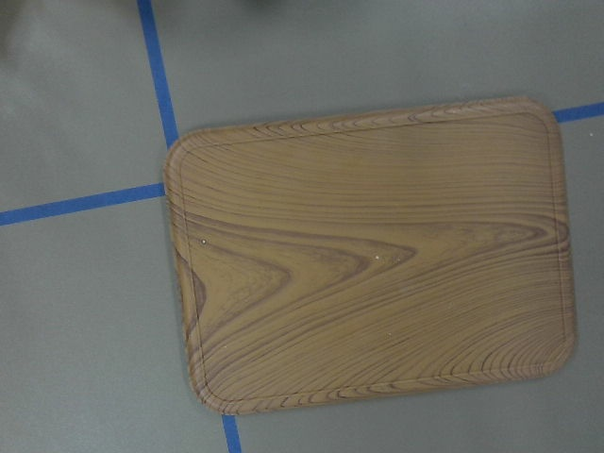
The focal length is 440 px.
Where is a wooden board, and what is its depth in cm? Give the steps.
Position in the image: (370, 255)
Opposite edges: (178, 276), (568, 235)
Span in pixels = √((568 − 178)² + (276 − 235)²) = 392 px
Physical span ≈ 30.3 cm
Depth = focal length × physical span ÷ span in pixels = 440 × 30.3 ÷ 392 = 34.0 cm
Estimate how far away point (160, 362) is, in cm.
34.1
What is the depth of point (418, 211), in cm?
33.3
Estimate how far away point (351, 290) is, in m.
0.33
